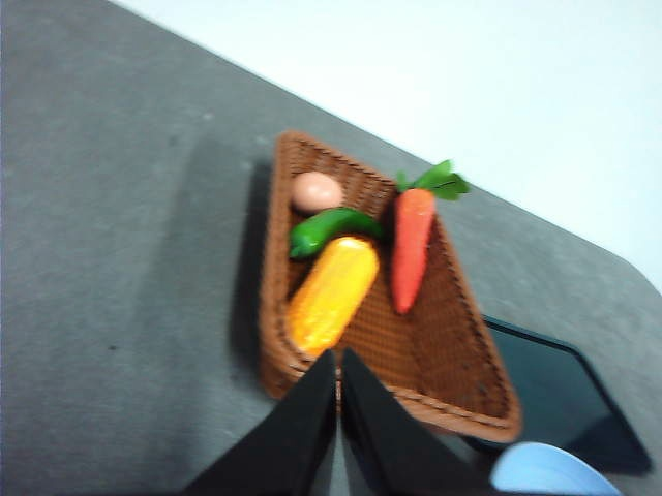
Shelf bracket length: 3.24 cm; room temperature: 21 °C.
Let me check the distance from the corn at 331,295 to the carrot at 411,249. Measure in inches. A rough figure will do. 6
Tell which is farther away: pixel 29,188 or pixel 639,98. pixel 639,98
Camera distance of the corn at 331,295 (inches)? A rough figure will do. 13
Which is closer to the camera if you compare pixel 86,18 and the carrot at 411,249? carrot at 411,249
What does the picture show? A brown woven basket on a dark grey surface holds a carrot, a green pepper, a yellow corn-like item and an egg-like item, with a dark tray and a pale blue object nearby.
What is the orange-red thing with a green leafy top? A toy-like carrot
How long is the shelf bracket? The shelf bracket is 3.24 cm long.
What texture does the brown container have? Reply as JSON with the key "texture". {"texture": "woven"}
